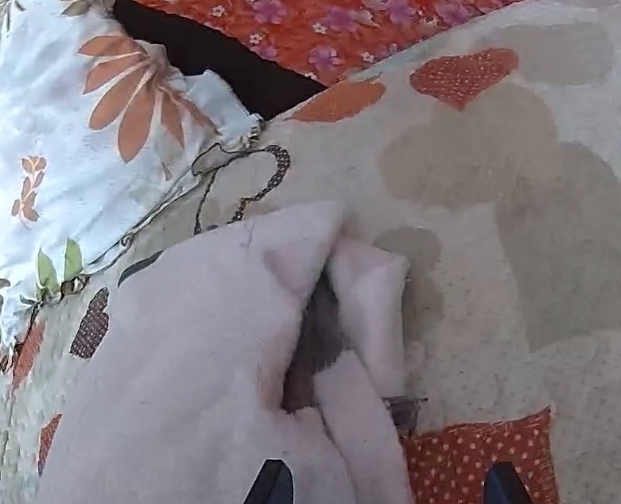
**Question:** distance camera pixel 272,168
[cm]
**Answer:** 36.4 cm

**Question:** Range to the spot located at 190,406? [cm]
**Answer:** 16.2 cm

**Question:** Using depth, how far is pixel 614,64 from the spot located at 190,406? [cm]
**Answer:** 33.0 cm

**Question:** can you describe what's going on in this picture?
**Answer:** a folded pale pink fuzzy cloth is lying on a beige sheet printed with hearts and other shapes. there's a white floral pillow on the left and a red flowery fabric at the top. two dark gripper tips poke in at the bottom edge.

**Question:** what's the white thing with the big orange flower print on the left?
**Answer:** it looks like a pillow with a frilly edge.

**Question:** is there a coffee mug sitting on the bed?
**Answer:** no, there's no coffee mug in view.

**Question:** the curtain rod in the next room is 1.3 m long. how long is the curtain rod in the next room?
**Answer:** the curtain rod is 1.3 m long.

